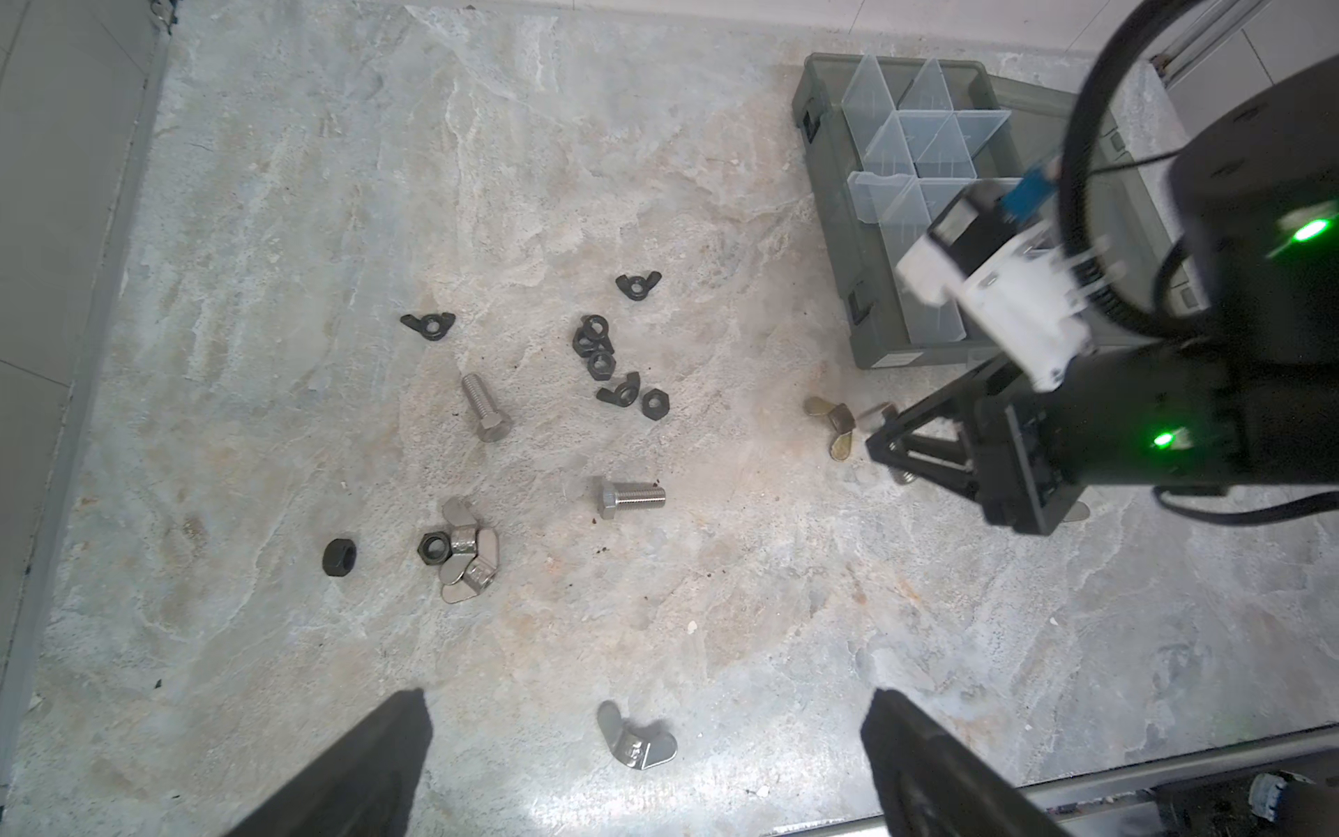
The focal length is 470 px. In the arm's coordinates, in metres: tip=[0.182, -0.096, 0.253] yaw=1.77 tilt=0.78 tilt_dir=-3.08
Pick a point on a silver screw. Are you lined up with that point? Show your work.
Silver screw: at (621, 495)
Going straight down, the gripper lands at: (596, 631)
Gap right in the image ≈ 0.015 m
Gap up in the image ≈ 0.088 m
Image right, in the arm's axes = (cos(yaw), sin(yaw)) = (cos(1.77), sin(1.77)) = (-0.198, 0.980)
Image up, in the arm's axes = (-sin(yaw), cos(yaw)) = (-0.980, -0.198)
Move = gap right * image right + gap up * image up = 0.015 * (-0.198, 0.980) + 0.088 * (-0.980, -0.198) = (-0.089, -0.003) m
Goal = tip + move = (0.182, -0.096) + (-0.089, -0.003) = (0.093, -0.099) m
Length of the move = sqrt((-0.089)^2 + (-0.003)^2) = 0.089 m
Lined up (within 0.02 m)? 0.089 >= 0.02, so no
